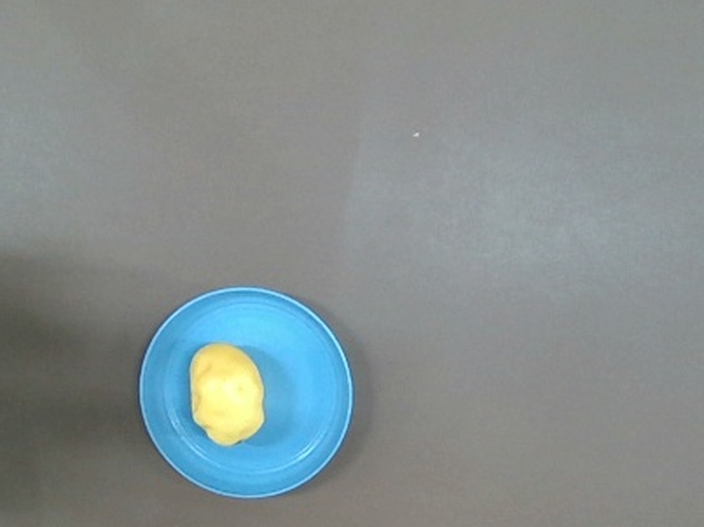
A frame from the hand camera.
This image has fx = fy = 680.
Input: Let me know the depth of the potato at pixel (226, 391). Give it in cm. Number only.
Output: 58.7
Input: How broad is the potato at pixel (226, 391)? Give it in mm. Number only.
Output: 66
